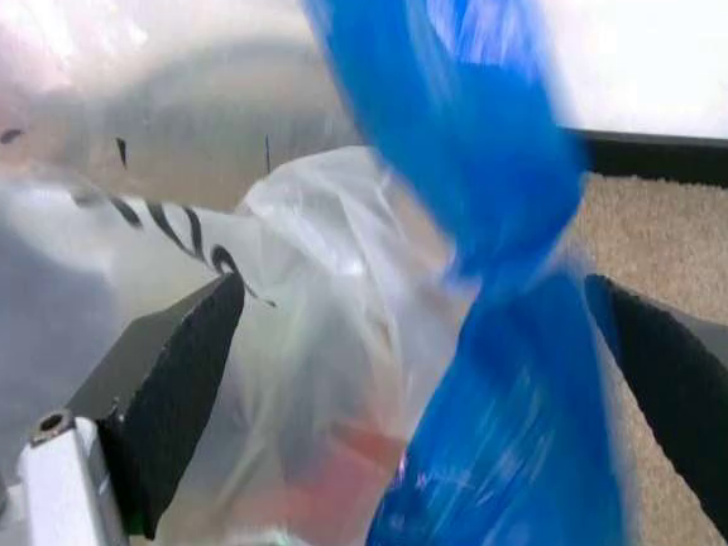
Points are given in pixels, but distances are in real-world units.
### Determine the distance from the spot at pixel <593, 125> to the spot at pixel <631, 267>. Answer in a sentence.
The distance from the spot at pixel <593, 125> to the spot at pixel <631, 267> is 137 millimetres.

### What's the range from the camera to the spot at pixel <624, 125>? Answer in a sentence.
The range from the camera to the spot at pixel <624, 125> is 485 millimetres.

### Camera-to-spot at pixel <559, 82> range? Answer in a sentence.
The spot at pixel <559, 82> appears at a camera distance of 475 millimetres.

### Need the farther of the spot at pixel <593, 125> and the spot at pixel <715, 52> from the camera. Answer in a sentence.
Of the pair the spot at pixel <593, 125> and the spot at pixel <715, 52>, the one farther out is the spot at pixel <593, 125>.

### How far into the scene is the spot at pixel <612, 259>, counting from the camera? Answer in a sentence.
Looking through the camera, the spot at pixel <612, 259> is about 471 millimetres away.

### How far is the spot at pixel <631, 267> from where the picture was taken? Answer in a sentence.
The scene depth at the spot at pixel <631, 267> is 463 millimetres.

